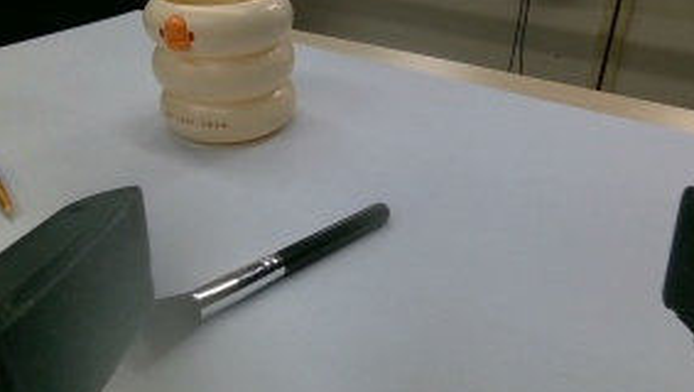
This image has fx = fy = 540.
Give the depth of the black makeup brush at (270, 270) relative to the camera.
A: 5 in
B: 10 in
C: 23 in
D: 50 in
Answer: B
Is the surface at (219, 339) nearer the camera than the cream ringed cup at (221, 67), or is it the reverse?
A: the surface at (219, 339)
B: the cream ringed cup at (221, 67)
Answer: A
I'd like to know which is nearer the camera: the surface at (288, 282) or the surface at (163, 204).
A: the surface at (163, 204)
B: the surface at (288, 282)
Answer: B
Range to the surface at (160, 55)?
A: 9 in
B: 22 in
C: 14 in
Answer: C
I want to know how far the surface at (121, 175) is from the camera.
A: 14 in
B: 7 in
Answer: A
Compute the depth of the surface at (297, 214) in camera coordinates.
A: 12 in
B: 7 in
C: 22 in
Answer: A
